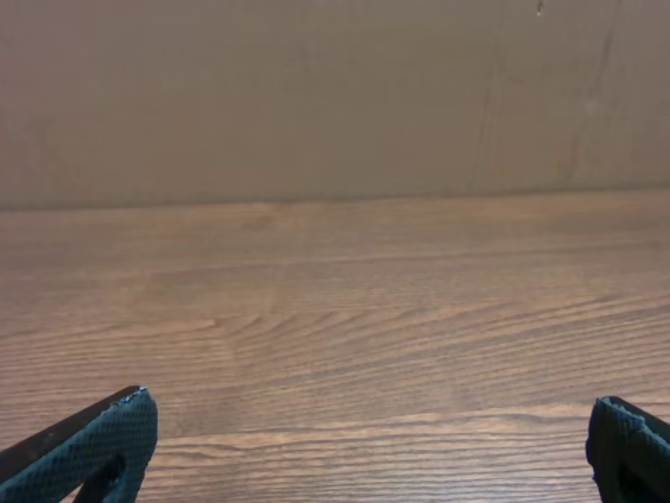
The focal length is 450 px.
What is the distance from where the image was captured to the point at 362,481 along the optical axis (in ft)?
0.861

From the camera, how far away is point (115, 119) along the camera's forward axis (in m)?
0.561

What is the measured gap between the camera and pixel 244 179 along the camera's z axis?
0.606m

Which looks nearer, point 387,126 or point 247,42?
point 247,42

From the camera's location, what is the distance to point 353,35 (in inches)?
20.15

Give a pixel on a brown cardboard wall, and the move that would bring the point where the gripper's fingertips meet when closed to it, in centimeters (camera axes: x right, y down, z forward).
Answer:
(374, 97), offset (4.1, -22.2, 45.5)

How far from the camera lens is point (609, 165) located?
612 mm

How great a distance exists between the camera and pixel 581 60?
0.531 metres

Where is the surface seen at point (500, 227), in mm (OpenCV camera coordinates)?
(203, -30, 541)

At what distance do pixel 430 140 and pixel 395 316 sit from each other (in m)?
0.283

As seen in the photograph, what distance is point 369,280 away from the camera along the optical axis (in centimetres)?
44.8

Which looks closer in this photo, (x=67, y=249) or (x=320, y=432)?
(x=320, y=432)

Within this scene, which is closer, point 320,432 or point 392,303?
point 320,432

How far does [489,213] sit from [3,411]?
516 mm

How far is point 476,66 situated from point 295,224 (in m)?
0.290

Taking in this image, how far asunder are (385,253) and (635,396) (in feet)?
0.873

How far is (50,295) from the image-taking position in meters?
0.445

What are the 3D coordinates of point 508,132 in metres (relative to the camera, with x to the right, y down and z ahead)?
(0.229, -0.157, 0.579)
